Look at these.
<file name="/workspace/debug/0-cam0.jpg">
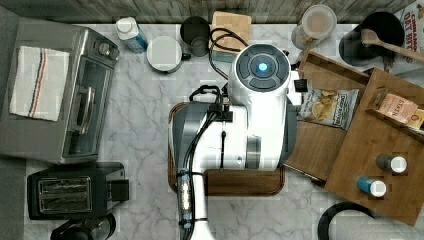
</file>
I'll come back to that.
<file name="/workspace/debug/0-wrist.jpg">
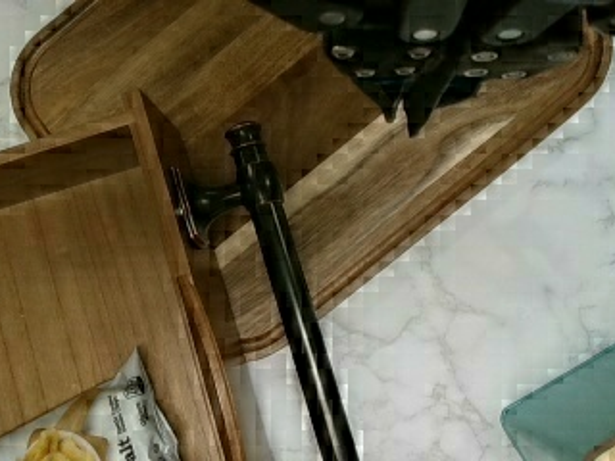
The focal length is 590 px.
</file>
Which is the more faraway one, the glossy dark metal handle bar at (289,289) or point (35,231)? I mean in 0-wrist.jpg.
point (35,231)
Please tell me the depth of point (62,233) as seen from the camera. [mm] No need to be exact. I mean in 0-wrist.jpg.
430
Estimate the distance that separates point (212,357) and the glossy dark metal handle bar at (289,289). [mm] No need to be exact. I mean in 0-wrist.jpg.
62
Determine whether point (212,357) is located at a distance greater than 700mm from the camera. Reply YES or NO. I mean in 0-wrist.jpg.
NO.
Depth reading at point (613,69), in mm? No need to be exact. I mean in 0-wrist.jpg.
450
